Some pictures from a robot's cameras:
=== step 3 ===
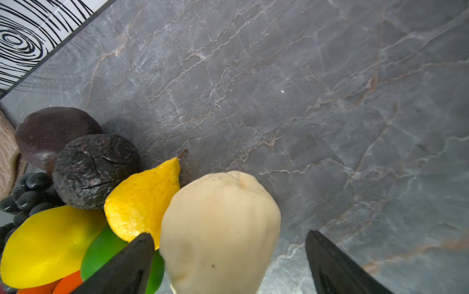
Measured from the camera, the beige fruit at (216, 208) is 0.07 meters away.
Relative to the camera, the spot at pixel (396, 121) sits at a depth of 0.10 meters.
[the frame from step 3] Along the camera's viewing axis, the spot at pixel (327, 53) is 0.11 meters out.
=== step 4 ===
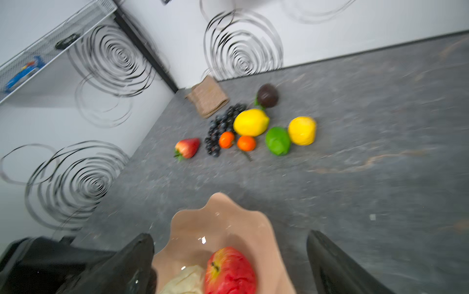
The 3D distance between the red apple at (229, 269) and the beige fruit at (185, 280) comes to 0.08 meters.
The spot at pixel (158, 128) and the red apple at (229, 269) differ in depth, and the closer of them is the red apple at (229, 269).
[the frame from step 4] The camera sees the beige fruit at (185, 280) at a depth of 0.24 meters.
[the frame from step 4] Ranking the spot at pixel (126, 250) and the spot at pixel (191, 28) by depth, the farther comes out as the spot at pixel (191, 28).
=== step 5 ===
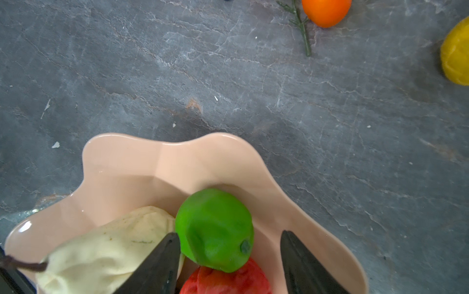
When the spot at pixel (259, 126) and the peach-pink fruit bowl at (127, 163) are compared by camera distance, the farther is the spot at pixel (259, 126).
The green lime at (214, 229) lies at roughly 0.10 meters from the camera.
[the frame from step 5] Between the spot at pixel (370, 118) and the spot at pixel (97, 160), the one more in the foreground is the spot at pixel (97, 160).
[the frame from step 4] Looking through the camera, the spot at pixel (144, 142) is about 0.71 meters away.
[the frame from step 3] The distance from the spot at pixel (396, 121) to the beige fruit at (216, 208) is 0.11 meters.
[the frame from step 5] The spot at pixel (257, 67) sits 0.17 meters from the camera.
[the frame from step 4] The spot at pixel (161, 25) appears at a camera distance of 0.67 meters.
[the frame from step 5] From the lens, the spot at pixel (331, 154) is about 0.16 meters away.
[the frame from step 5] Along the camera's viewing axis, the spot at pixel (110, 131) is 0.19 meters out.
